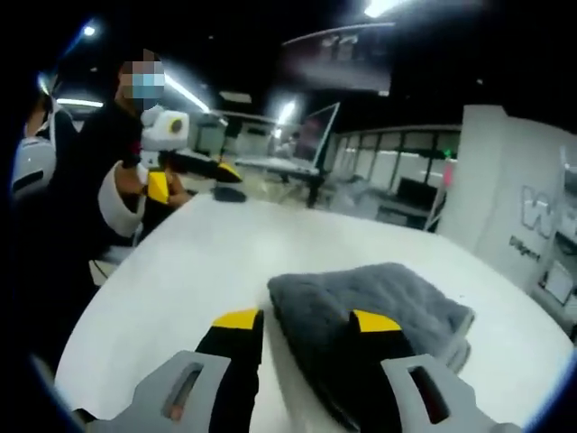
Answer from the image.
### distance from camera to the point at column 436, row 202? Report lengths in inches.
Approximately 82.3 inches.

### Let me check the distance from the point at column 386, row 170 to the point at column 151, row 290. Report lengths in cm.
Somewhere around 486.6 centimetres.

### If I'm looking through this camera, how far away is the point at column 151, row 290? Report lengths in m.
0.154 metres.

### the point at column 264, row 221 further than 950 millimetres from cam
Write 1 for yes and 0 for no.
0

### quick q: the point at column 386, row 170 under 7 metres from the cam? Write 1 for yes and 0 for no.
1

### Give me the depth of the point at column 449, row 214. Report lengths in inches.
The point at column 449, row 214 sits about 78.2 inches away.

